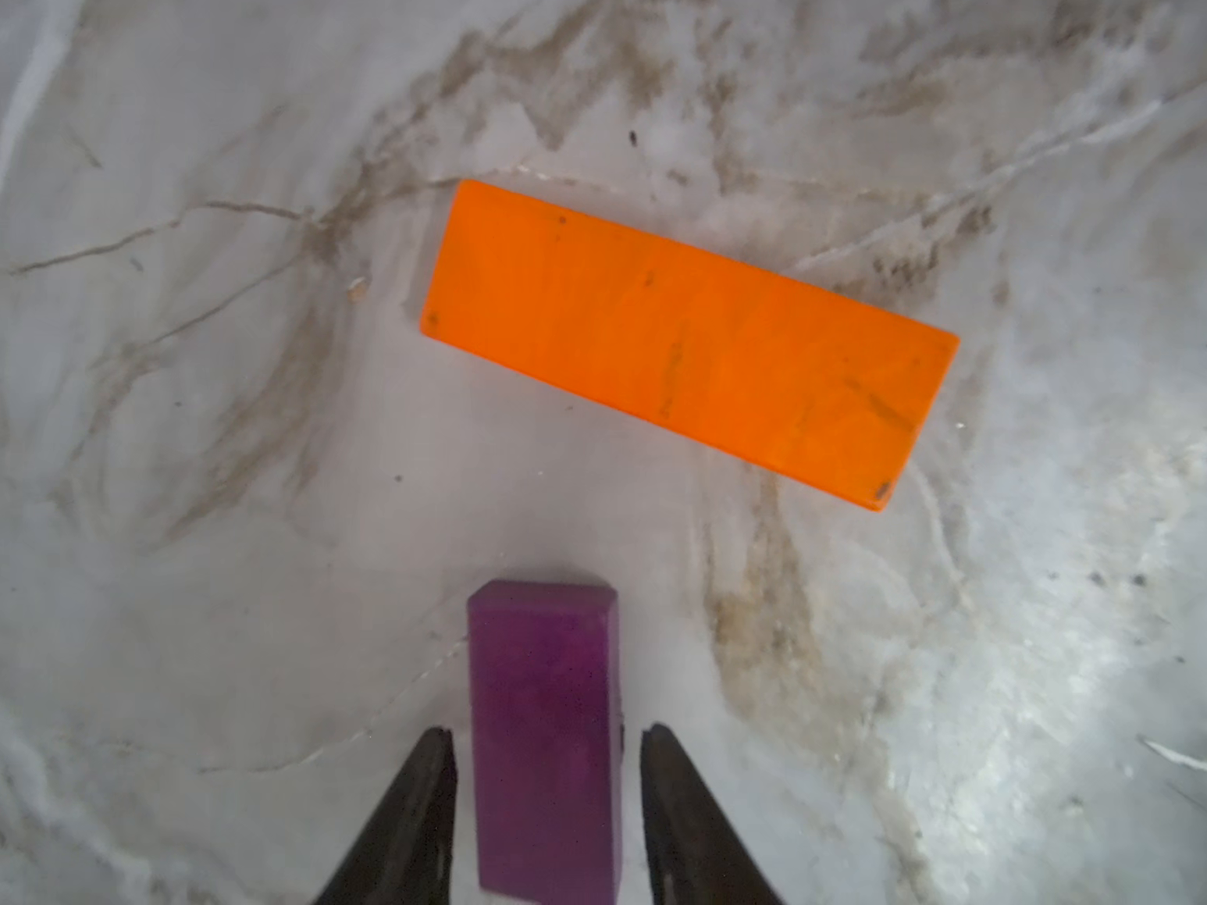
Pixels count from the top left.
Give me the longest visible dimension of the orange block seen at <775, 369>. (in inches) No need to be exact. 3 inches
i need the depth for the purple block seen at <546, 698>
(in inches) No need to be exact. 3 inches
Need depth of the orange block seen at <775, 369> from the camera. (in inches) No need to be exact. 3 inches
